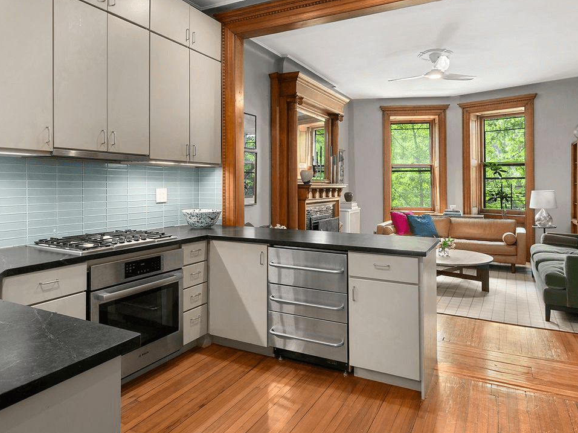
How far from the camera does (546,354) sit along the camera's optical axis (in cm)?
322

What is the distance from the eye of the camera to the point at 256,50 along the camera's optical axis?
176 inches

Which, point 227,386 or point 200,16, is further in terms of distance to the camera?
point 200,16

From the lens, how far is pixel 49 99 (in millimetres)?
2215

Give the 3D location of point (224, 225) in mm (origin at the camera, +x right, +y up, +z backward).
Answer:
(-572, -75, -3732)

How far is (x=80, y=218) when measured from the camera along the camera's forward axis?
2.80 m

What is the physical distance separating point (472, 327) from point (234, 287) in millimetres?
2145

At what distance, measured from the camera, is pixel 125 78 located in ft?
8.75

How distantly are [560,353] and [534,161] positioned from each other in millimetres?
4253

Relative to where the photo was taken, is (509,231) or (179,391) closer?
(179,391)

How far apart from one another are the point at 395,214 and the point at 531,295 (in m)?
2.10

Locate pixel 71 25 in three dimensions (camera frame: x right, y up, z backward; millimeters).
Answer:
(-1236, 1091, -2303)

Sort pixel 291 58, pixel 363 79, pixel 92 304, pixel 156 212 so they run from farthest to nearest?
1. pixel 363 79
2. pixel 291 58
3. pixel 156 212
4. pixel 92 304

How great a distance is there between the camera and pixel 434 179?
7.55m

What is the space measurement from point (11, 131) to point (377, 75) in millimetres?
4901

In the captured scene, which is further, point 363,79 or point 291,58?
point 363,79

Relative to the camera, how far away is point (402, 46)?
15.2 ft

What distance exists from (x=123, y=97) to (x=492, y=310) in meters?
3.87

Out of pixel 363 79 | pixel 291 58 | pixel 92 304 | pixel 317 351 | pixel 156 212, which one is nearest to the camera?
pixel 92 304

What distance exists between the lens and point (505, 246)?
20.1 ft

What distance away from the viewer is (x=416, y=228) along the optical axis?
6.30 meters

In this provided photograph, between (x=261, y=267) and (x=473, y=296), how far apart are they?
3.03 m

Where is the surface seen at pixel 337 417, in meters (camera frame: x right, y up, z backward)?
(0.25, -1.06, -2.34)
